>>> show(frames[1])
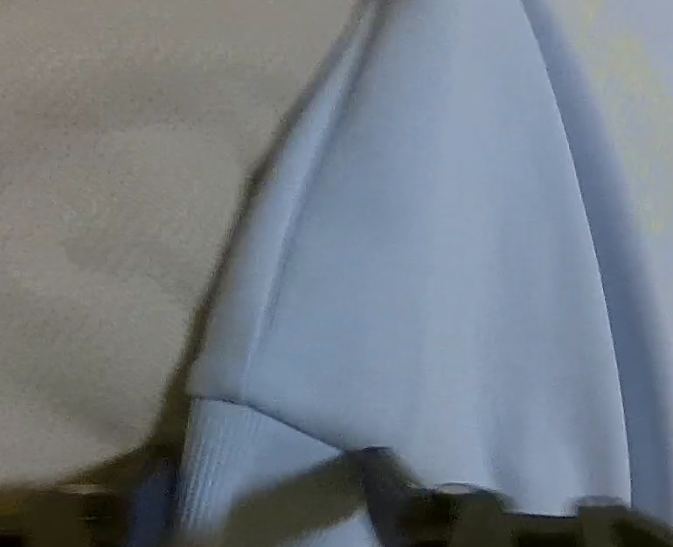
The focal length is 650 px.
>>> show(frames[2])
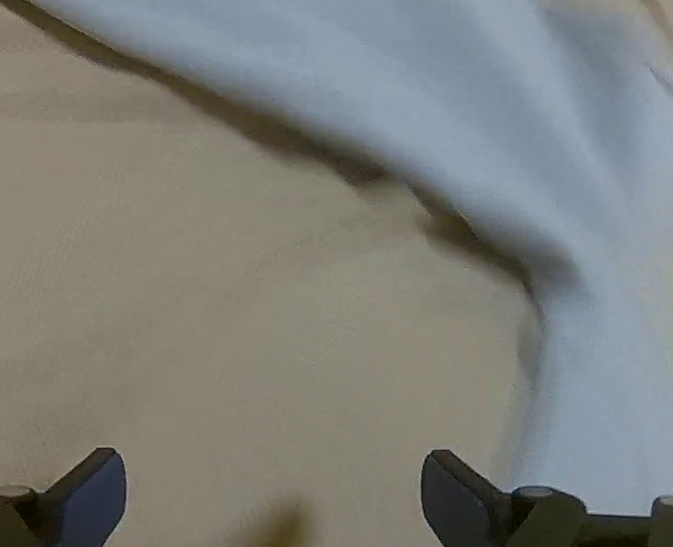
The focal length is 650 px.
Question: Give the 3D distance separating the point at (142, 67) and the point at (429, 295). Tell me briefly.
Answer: I'd say 6.0 inches.

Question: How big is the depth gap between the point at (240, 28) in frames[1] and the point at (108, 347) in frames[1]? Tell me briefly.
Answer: It's 0.9 inches deeper.

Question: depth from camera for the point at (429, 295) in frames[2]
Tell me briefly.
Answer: About 10.4 inches from the camera.

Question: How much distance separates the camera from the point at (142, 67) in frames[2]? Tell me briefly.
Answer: Roughly 9.9 inches from the viewpoint.

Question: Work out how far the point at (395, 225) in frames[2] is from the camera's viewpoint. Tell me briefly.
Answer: Its depth is about 10.5 inches.

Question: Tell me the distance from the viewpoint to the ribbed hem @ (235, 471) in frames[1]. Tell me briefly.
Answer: I'd estimate 5.5 inches.

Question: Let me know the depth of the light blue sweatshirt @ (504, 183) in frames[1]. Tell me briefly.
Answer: Estimated at 7.6 inches.

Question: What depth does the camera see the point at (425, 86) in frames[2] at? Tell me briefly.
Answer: Approximately 11.4 inches.

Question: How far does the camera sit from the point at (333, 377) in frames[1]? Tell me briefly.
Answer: About 6.0 inches.

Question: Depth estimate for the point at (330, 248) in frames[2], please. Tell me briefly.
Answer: Approximately 10.0 inches.

